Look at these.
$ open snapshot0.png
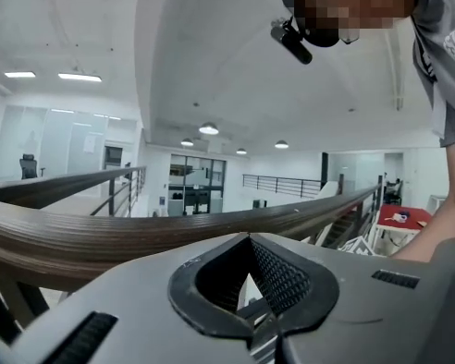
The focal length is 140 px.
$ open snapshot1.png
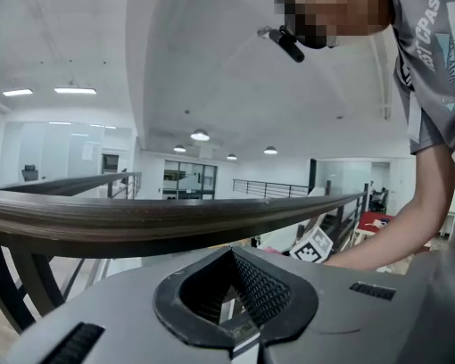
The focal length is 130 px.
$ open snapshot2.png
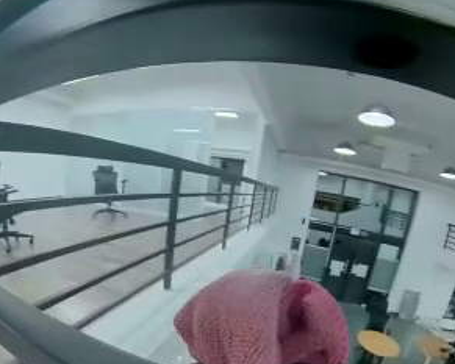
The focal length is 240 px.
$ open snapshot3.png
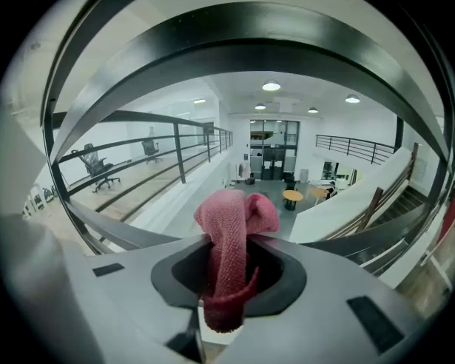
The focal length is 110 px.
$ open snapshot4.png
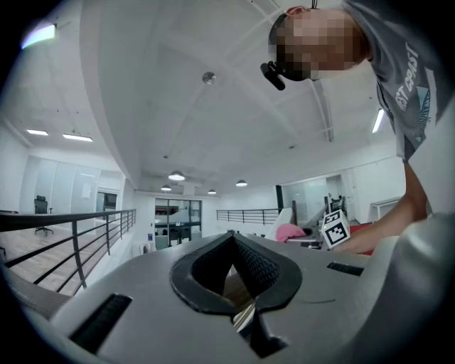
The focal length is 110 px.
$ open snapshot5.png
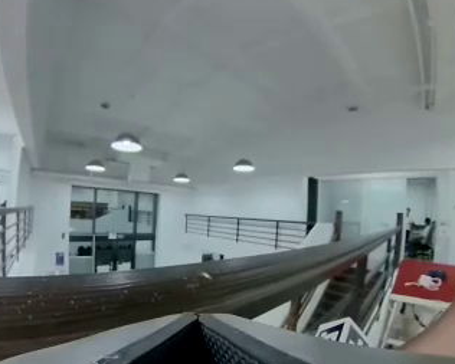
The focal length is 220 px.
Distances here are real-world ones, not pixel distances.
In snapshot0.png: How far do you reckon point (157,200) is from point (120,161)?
2.85 m.
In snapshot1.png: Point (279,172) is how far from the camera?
7.03 m.
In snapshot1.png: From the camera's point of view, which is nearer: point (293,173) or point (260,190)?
Point (293,173).
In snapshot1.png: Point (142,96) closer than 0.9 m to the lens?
No.
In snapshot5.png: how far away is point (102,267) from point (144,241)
2.09 m.
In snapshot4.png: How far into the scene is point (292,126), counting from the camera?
3.01 m.
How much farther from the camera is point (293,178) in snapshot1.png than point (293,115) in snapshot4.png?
3.84 m.
